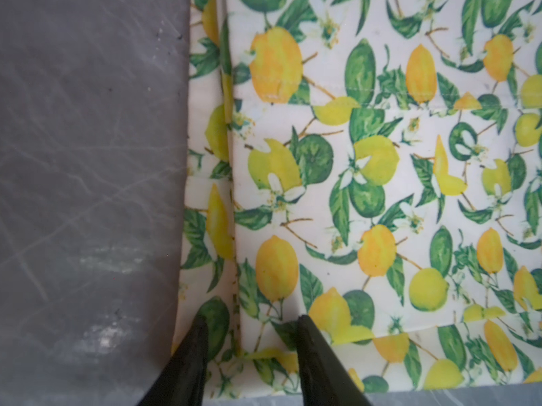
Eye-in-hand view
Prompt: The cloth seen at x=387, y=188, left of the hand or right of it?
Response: right

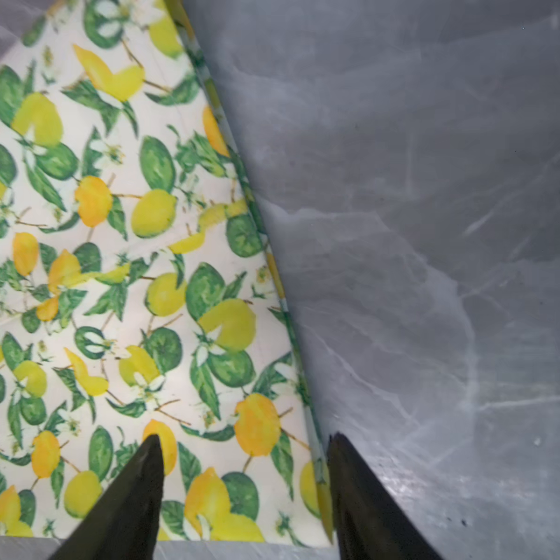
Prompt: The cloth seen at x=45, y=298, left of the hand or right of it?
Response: left

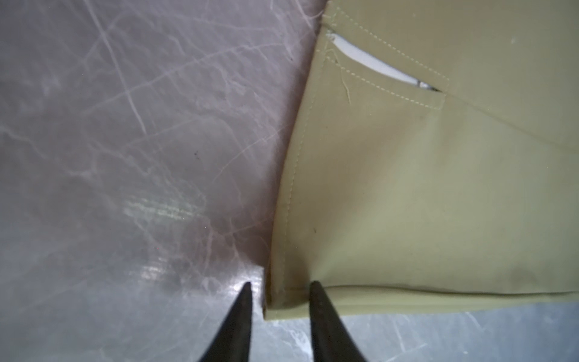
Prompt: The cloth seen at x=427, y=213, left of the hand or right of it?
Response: right

